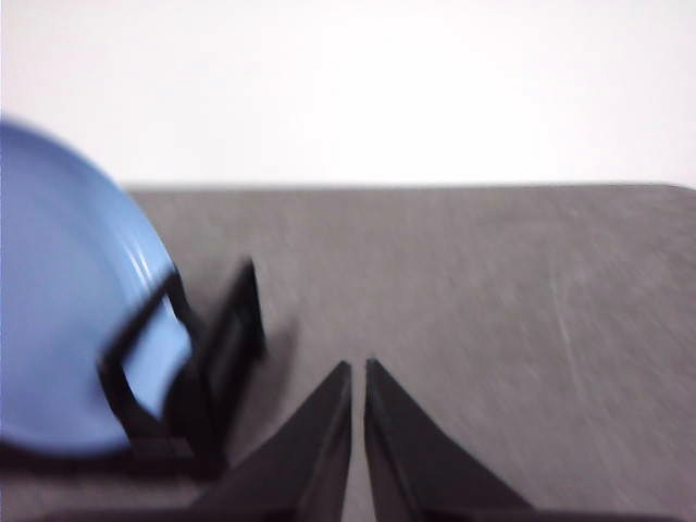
- Can you see if the blue plate at pixel (x=85, y=256) is left of the fingertips? Reply YES or NO.
- YES
- Can you tell how far the blue plate at pixel (x=85, y=256) is from the camera?
- 0.339 m
